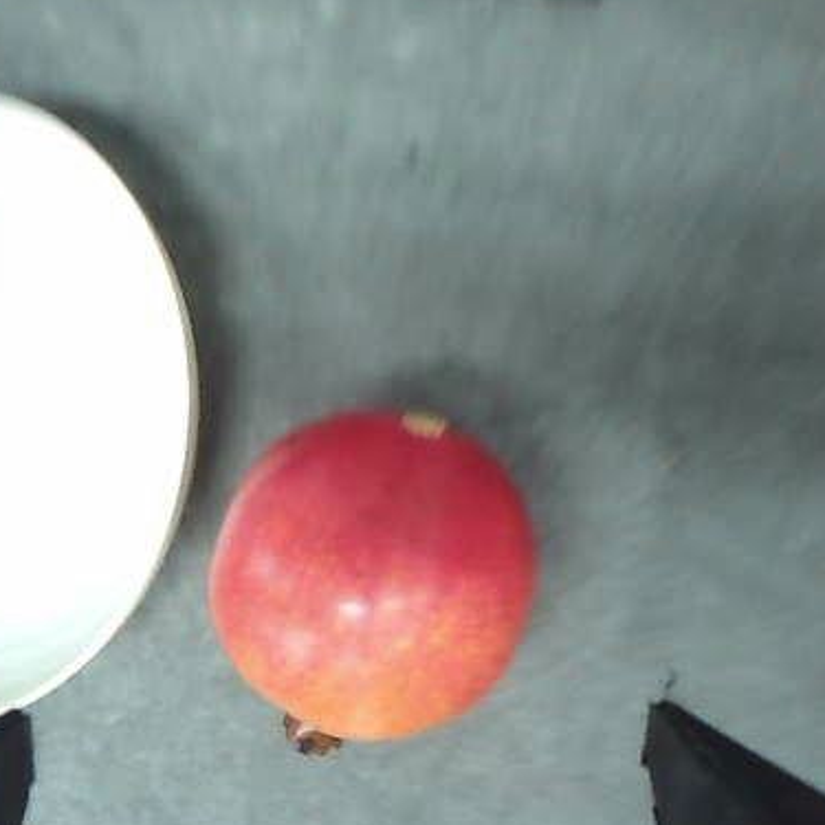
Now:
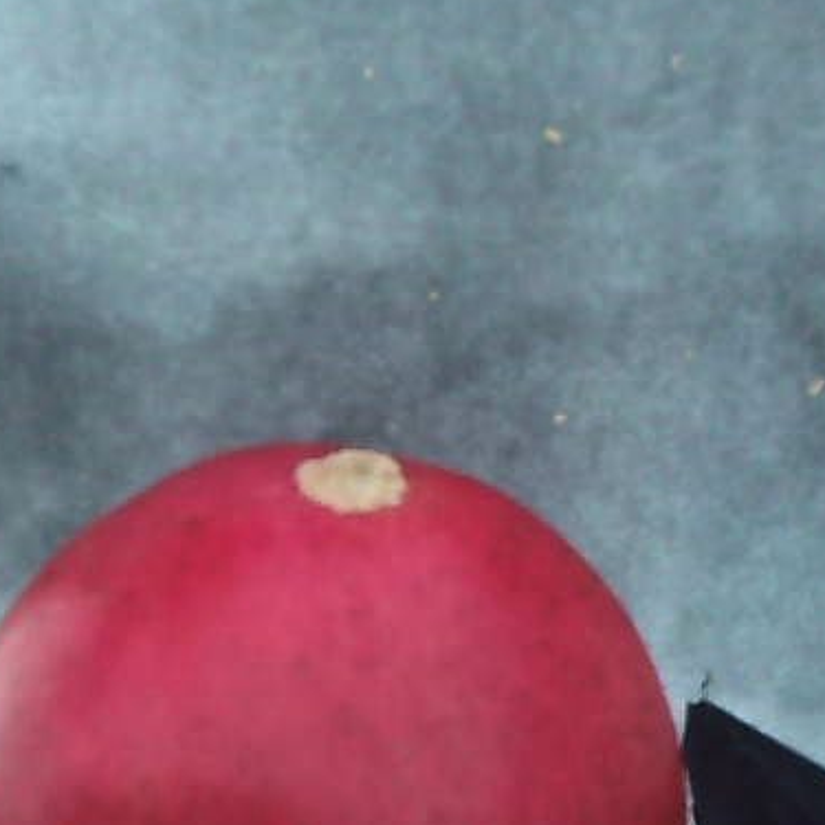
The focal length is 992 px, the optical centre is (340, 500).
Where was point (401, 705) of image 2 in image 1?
[414, 490]
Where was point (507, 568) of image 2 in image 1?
[473, 468]
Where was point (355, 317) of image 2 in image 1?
[459, 384]
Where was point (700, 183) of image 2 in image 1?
[630, 357]
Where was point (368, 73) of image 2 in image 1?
[493, 276]
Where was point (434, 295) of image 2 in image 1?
[498, 382]
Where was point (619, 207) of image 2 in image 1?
[591, 360]
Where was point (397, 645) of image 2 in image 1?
[419, 473]
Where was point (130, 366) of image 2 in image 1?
[347, 384]
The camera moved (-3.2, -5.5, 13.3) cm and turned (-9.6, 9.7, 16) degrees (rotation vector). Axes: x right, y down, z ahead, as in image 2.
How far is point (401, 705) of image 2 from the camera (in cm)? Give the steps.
Same point in image 1: (414, 490)
Lens distortion: small
With the camera's turn undone = (414, 490) rotated by (9.6, -9.7, -16) degrees = (218, 327)
Parallax in y = 327 - 705 = -378 px
Pixels from centre = 327 - 500 = -173 px
Depth = (focal length × move down - pixels from centre × move ahead) / parallax = (992 × (-5.5) - (-173) × 13.3) / (-378) = (-5456 - (-2300.9)) / (-378) = -3155.1 / (-378) = 8.3 cm
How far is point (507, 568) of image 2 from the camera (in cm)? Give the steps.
Same point in image 1: (473, 468)
Lens distortion: small
With the camera's turn undone = (473, 468) rotated by (9.6, -9.7, -16) degrees = (269, 289)
Parallax in y = 289 - 568 = -279 px
Pixels from centre = 289 - 500 = -211 px
Depth = (focal length × move down - pixels from centre × move ahead) / parallax = (992 × (-5.5) - (-211) × 13.3) / (-279) = (-5456 - (-2806.3)) / (-279) = -2649.7 / (-279) = 9.5 cm
